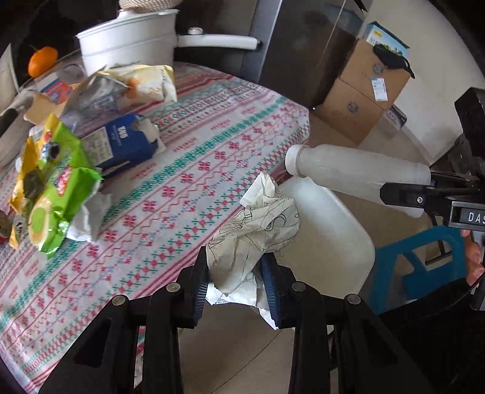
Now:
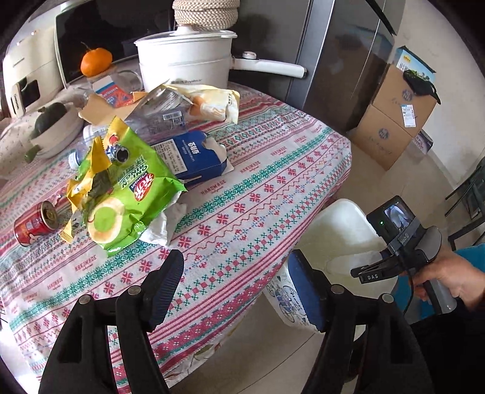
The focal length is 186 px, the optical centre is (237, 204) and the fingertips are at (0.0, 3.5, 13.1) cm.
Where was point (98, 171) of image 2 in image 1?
[28, 171]
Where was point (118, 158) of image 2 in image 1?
[52, 155]
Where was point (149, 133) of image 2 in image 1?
[84, 124]
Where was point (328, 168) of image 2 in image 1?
[278, 138]
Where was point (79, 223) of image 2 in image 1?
[23, 227]
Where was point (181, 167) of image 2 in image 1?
[107, 154]
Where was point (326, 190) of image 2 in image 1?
[275, 163]
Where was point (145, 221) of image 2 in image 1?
[68, 217]
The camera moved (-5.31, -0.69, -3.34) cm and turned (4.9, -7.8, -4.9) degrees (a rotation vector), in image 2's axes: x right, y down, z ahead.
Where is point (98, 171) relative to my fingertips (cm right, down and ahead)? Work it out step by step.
Same point in image 1: (28, 171)
Lens distortion: too large to triangulate
Depth by eye ~ 16.4 cm
Right of the camera ~ -15.6 cm
Down from the camera ~ -3.8 cm
Offset = (right, down, depth) - fingertips = (-15.6, -3.8, 16.4) - (0.0, 3.5, 13.1) = (-15.6, -7.3, 3.3) cm
Between the fingers? no
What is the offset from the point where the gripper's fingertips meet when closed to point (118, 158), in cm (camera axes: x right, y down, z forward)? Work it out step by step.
Same point in image 1: (52, 155)
Lens distortion: too large to triangulate
Depth by eye ~ 21.7 cm
Right of the camera ~ -16.6 cm
Down from the camera ~ -6.4 cm
Offset = (right, down, depth) - fingertips = (-16.6, -6.4, 21.7) - (0.0, 3.5, 13.1) = (-16.6, -9.9, 8.6) cm
Between the fingers? no
